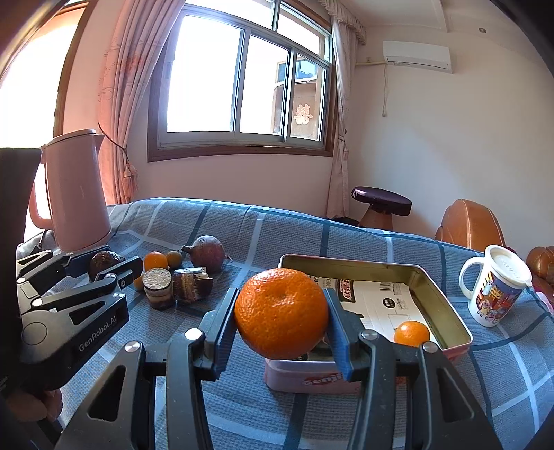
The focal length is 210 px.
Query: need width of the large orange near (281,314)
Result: 43 millimeters
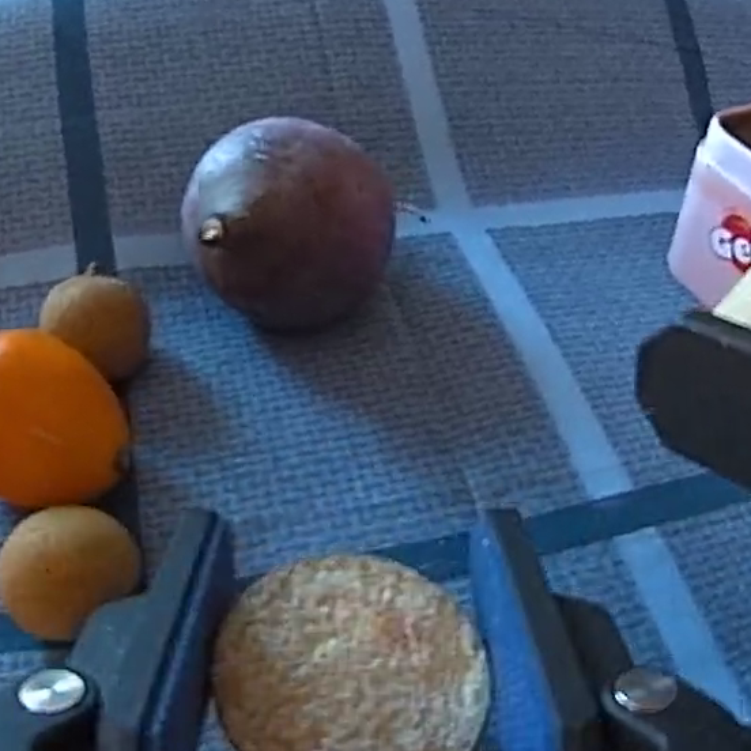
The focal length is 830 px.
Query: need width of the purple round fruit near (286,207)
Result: 51 millimeters
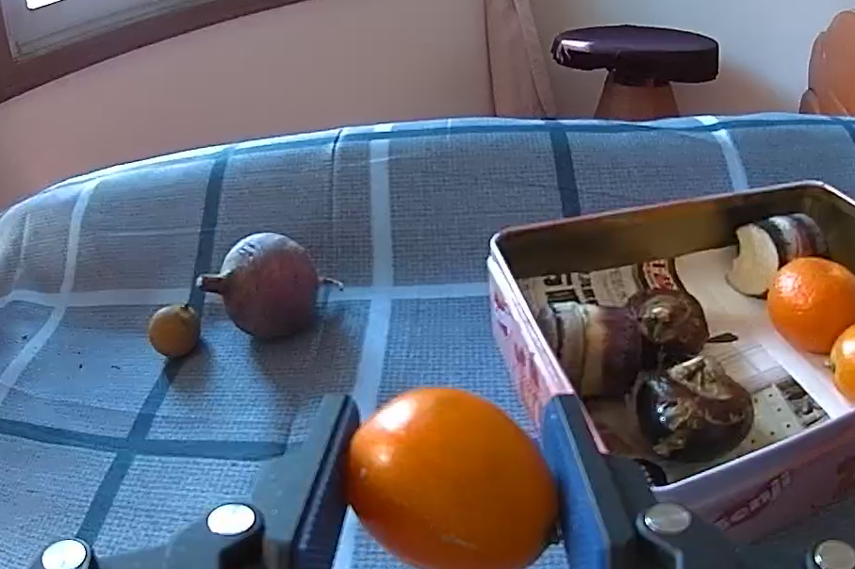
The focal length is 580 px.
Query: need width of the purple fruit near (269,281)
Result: 48 millimeters
